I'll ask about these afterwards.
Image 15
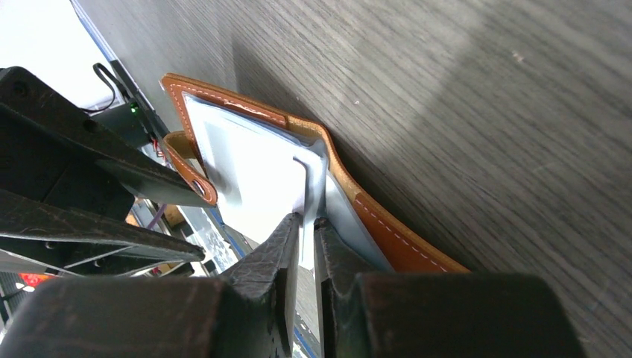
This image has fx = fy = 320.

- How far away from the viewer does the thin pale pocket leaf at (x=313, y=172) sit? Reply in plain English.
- 11.7 cm.
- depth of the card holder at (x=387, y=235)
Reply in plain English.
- I'd estimate 10.0 cm.
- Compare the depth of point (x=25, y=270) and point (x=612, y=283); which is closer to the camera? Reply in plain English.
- Point (x=612, y=283) is nearer the lens.
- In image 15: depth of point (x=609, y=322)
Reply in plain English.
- About 6.6 cm.
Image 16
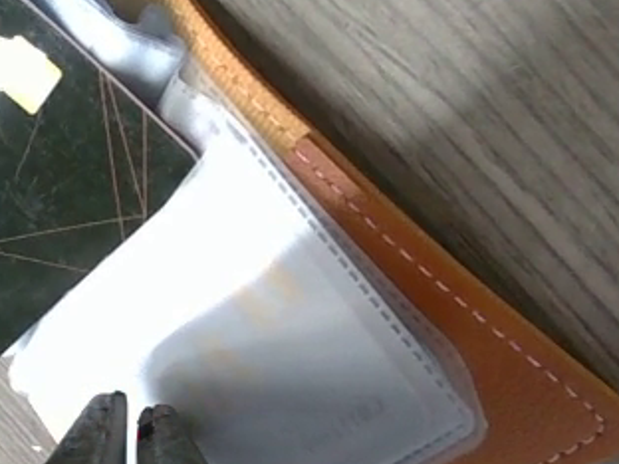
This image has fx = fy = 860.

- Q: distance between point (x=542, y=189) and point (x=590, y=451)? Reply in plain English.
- roughly 3.6 cm
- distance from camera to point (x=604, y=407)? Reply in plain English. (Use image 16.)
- Maybe 11.4 cm.
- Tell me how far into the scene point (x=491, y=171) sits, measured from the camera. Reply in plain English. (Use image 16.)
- Depth: 10.9 cm.
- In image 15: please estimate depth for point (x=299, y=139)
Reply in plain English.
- It's about 11.6 cm away.
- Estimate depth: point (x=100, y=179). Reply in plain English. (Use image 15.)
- That's 19.9 cm.
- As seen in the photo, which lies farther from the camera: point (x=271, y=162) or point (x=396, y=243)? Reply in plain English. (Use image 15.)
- Point (x=271, y=162) sits farther back.
